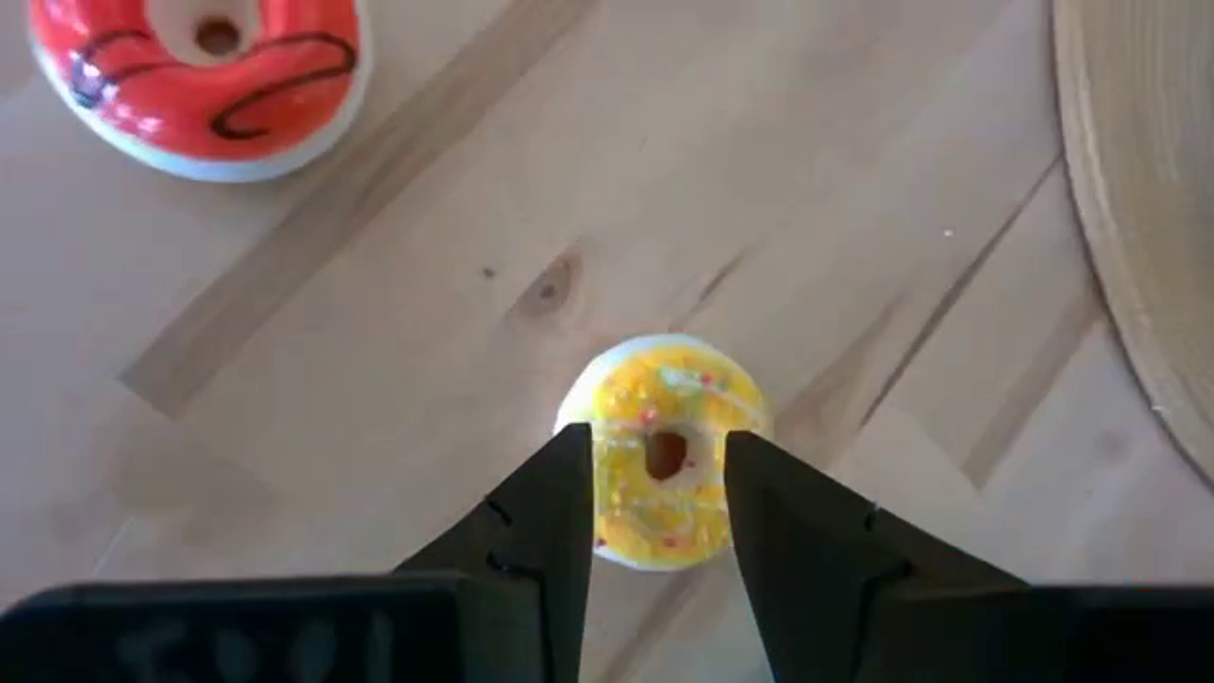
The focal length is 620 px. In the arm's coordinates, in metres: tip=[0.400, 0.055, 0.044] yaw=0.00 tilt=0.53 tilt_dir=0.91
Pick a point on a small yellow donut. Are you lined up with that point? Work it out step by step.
Small yellow donut: pixel (661, 465)
Spot straight below the gripper: (620, 441)
Gap right in the picture: about 0.011 m
Gap up in the picture: about -0.006 m
Picture right, in the arm's axes = (cos(yaw), sin(yaw)) = (cos(0.00), sin(0.00)) = (1.000, 0.000)
Picture up, in the arm's axes = (-sin(yaw), cos(yaw)) = (0.000, 1.000)
Move = gap right * picture right + gap up * picture up = 0.011 * (1.000, 0.000) + (-0.006) * (0.000, 1.000) = (0.011, -0.006) m
Target = tip + move = (0.400, 0.055) + (0.011, -0.006) = (0.411, 0.049) m
Distance to move = sqrt(0.011^2 + (-0.006)^2) = 0.013 m
Lined up (within 0.02 m)? 0.013 < 0.02, so yes
